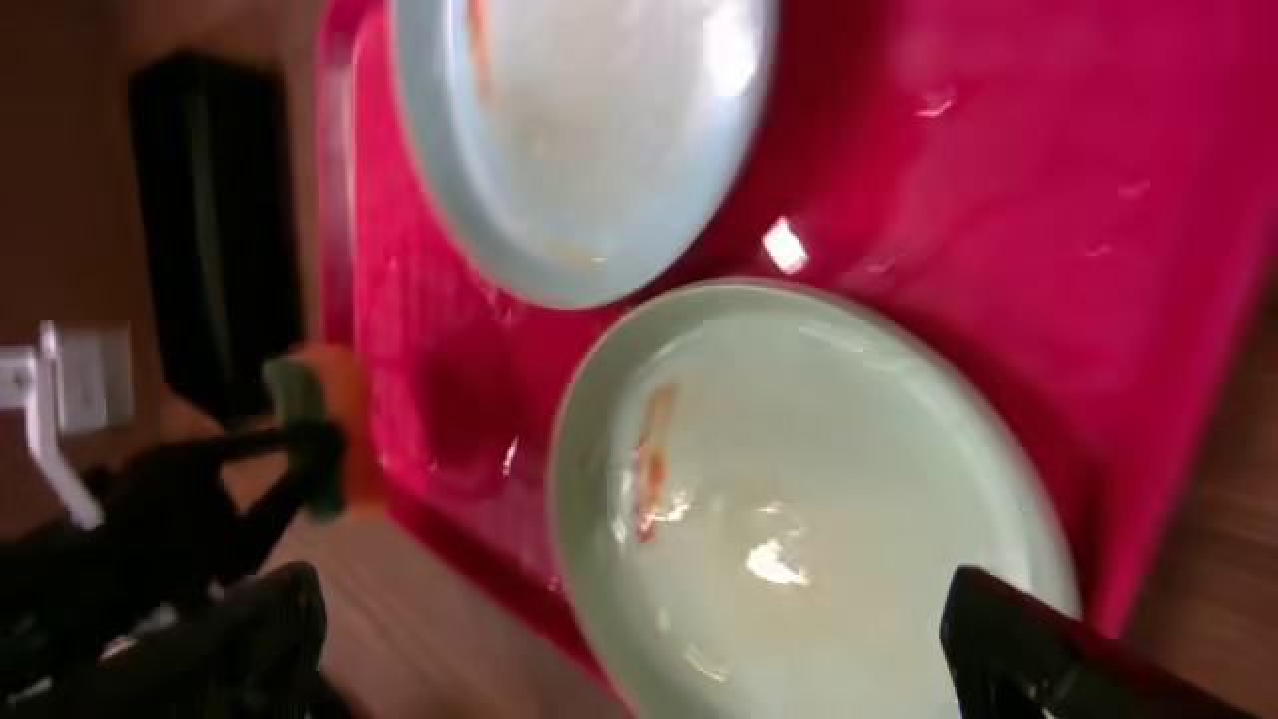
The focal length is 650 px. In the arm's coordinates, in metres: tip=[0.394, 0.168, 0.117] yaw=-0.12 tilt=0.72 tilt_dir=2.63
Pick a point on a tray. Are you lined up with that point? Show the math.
Tray: at (1009, 180)
Where the gripper would land if it went straight down: (902, 420)
Error right in the image ≈ 0.022 m
Error up in the image ≈ 0.067 m
Image right, in the arm's axes = (cos(yaw), sin(yaw)) = (cos(-0.12), sin(-0.12)) = (0.993, -0.120)
Image up, in the arm's axes = (-sin(yaw), cos(yaw)) = (0.120, 0.993)
Move = error right × image right + error up × image up = 0.022 × (0.993, -0.120) + 0.067 × (0.120, 0.993) = (0.030, 0.064) m
Goal = tip + move = (0.394, 0.168) + (0.030, 0.064) = (0.424, 0.232) m
Distance to move = √(0.030² + 0.064²) = 0.071 m
Lined up (within 0.02 m)? 0.071 ≥ 0.02, so no
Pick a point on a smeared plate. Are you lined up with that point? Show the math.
Smeared plate: at (755, 572)
Where the gripper would land if it went straight down: (902, 420)
Error right in the image ≈ -0.047 m
Error up in the image ≈ -0.066 m
Image right, in the arm's axes = (cos(yaw), sin(yaw)) = (cos(-0.12), sin(-0.12)) = (0.993, -0.120)
Image up, in the arm's axes = (-sin(yaw), cos(yaw)) = (0.120, 0.993)
Move = error right × image right + error up × image up = -0.047 × (0.993, -0.120) + (-0.066) × (0.120, 0.993) = (-0.055, -0.060) m
Goal = tip + move = (0.394, 0.168) + (-0.055, -0.060) = (0.339, 0.108) m
Distance to move = √((-0.055)² + (-0.060)²) = 0.081 m
Lined up (within 0.02 m)? 0.081 ≥ 0.02, so no
